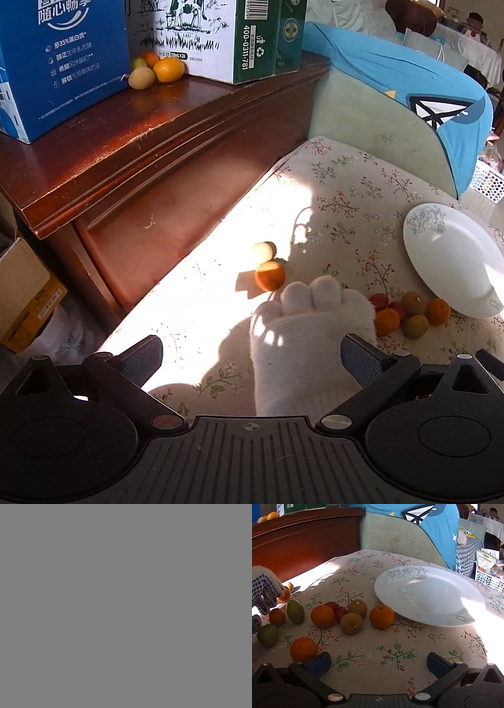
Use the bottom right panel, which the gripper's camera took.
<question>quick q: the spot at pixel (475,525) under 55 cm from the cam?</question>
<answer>No</answer>
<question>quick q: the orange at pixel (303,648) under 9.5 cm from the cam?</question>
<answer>No</answer>
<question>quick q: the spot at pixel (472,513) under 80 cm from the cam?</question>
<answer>No</answer>
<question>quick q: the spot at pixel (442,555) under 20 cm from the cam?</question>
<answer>No</answer>
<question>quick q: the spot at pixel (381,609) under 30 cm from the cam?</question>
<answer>Yes</answer>
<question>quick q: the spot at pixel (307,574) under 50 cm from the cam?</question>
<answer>Yes</answer>
